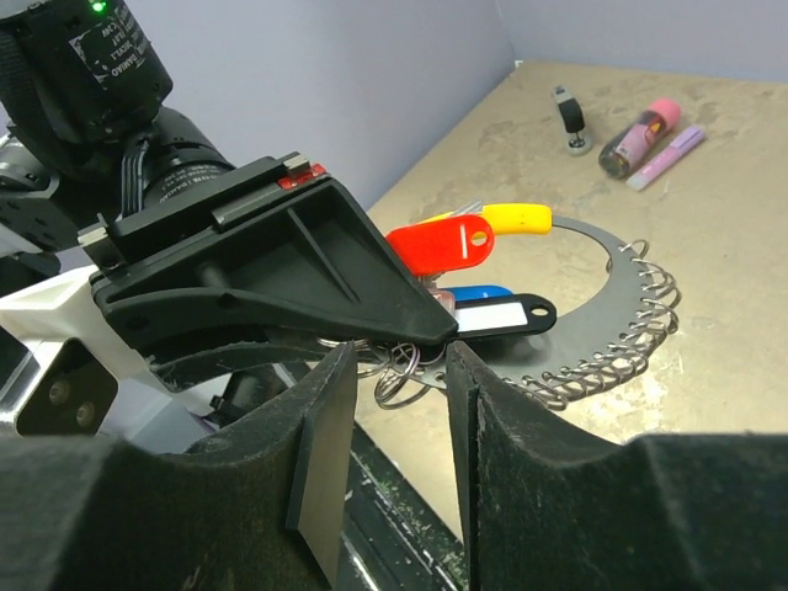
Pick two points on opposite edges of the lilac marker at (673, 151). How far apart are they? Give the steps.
Physical span ≈ 11.8 cm
Endpoints: (632, 187), (700, 129)
Span in pixels = √((700 - 632)² + (187 - 129)²) = 89 px
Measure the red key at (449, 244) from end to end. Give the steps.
Physical span ≈ 3.7 cm
Endpoints: (399, 255), (494, 235)
Span in pixels = √((494 - 399)² + (255 - 235)²) = 97 px
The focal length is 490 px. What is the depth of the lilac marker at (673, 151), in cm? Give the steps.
Distance from the camera = focal length · physical span / span in pixels = 490 · 11.8 / 89 = 65.0 cm
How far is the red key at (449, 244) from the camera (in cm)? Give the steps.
Distance from the camera = focal length · physical span / span in pixels = 490 · 3.7 / 97 = 18.7 cm
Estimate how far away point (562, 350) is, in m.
0.178
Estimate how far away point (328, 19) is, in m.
0.733
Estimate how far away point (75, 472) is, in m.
0.033
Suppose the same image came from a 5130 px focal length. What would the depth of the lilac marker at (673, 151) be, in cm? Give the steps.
Distance from the camera = focal length · physical span / span in pixels = 5130 · 11.8 / 89 = 680.2 cm
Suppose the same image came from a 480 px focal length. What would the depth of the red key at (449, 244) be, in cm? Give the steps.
Distance from the camera = focal length · physical span / span in pixels = 480 · 3.7 / 97 = 18.3 cm
